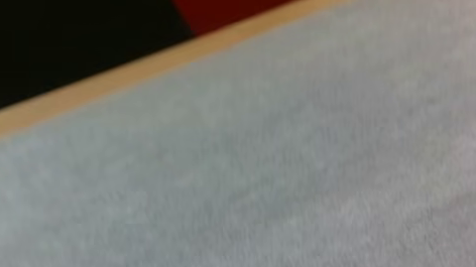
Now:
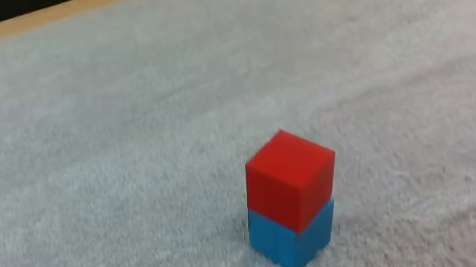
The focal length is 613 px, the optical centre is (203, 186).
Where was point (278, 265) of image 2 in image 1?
out of view
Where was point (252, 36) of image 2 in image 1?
[326, 120]
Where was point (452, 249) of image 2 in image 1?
out of view
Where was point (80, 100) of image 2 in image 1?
[151, 197]
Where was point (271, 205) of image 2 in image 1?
out of view
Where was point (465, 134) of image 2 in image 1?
out of view
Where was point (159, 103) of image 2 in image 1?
[235, 204]
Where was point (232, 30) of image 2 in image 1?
[303, 111]
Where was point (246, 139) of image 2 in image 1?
[333, 256]
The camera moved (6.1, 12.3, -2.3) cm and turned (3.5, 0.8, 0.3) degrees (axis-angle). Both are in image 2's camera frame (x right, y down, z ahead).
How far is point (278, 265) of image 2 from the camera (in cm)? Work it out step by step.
In image 1: out of view, so can't triangulate
Depth ≈ 40.9 cm
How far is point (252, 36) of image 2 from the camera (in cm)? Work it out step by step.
In image 1: (326, 120)
Lens distortion: small
Corrected for the turn = (326, 120) rotated by (-3.5, -0.8, -0.3) degrees = (316, 157)
Shift in y = 157 - 36 = 121 px
Pixels from centre = 157 - 186 = -29 px
Depth = (focal length · move down - pixels from centre · move ahead) / shift = (613 · 12.3 - (-29) · (-2.3)) / 121 = (7539.9 - 66.7) / 121 = 7473.2 / 121 = 61.8 cm
